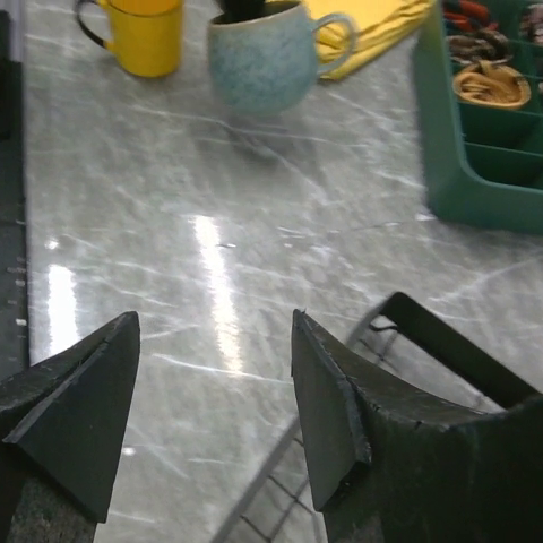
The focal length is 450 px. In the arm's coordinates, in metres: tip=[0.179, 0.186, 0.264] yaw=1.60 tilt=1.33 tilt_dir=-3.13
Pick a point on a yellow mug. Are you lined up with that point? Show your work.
Yellow mug: pixel (140, 35)
Where the gripper would land if lowered straight down: (198, 422)
Gap right in the picture ≈ -0.081 m
Gap up in the picture ≈ 0.393 m
Picture right, in the arm's axes = (cos(yaw), sin(yaw)) = (cos(1.60), sin(1.60)) = (-0.029, 1.000)
Picture up, in the arm's axes = (-sin(yaw), cos(yaw)) = (-1.000, -0.029)
Move = gap right × picture right + gap up × picture up = -0.081 × (-0.029, 1.000) + 0.393 × (-1.000, -0.029) = (-0.391, -0.092) m
Target = tip + move = (0.179, 0.186) + (-0.391, -0.092) = (-0.212, 0.094) m
Length of the move = √((-0.391)² + (-0.092)²) = 0.402 m
Lined up (within 0.02 m)? 0.402 ≥ 0.02, so no
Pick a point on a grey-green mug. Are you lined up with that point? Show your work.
Grey-green mug: pixel (265, 62)
Where the gripper would land if lowered straight down: (198, 422)
Gap right in the picture ≈ 0.046 m
Gap up in the picture ≈ 0.294 m
Picture right, in the arm's axes = (cos(yaw), sin(yaw)) = (cos(1.60), sin(1.60)) = (-0.029, 1.000)
Picture up, in the arm's axes = (-sin(yaw), cos(yaw)) = (-1.000, -0.029)
Move = gap right × picture right + gap up × picture up = 0.046 × (-0.029, 1.000) + 0.294 × (-1.000, -0.029) = (-0.295, 0.037) m
Target = tip + move = (0.179, 0.186) + (-0.295, 0.037) = (-0.116, 0.223) m
Length of the move = √((-0.295)² + 0.037²) = 0.297 m
Lined up (within 0.02 m)? 0.297 ≥ 0.02, so no
